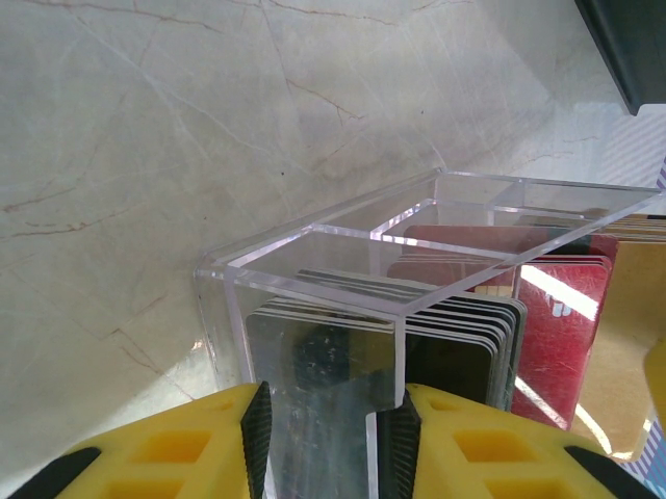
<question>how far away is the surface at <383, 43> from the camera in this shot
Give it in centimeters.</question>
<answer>It's about 11.3cm away.</answer>
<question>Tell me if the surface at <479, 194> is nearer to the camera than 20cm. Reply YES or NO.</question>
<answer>YES</answer>
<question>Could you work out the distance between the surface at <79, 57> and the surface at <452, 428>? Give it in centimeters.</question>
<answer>Looks like 8.9cm.</answer>
